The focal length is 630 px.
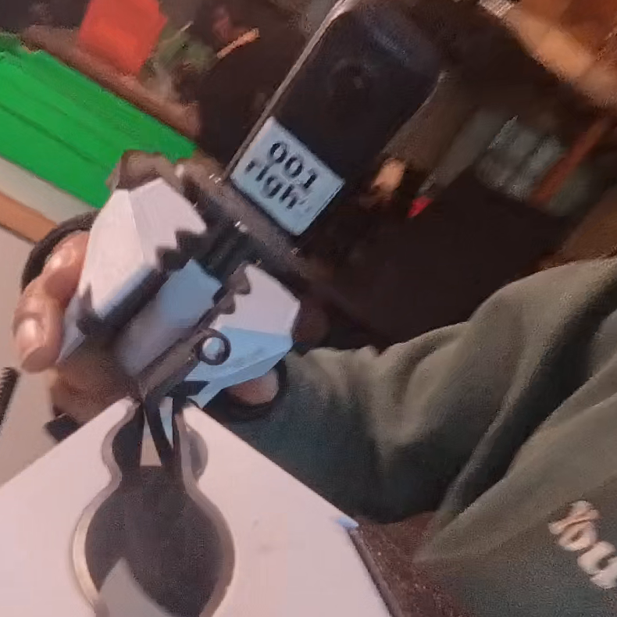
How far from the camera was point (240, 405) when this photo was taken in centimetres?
28.0

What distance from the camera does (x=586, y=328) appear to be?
41.6 cm

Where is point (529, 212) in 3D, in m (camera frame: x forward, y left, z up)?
(1.380, -0.389, 0.146)

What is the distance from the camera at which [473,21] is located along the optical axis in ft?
19.674

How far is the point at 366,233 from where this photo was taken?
4.772 meters

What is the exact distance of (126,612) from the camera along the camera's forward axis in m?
0.303

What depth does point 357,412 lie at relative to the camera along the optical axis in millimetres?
483

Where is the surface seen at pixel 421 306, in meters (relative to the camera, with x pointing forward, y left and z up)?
(1.363, -0.208, -0.019)

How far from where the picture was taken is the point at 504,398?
0.432m

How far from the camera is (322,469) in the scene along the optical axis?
18.34 inches

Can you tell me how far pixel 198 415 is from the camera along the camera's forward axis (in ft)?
0.409
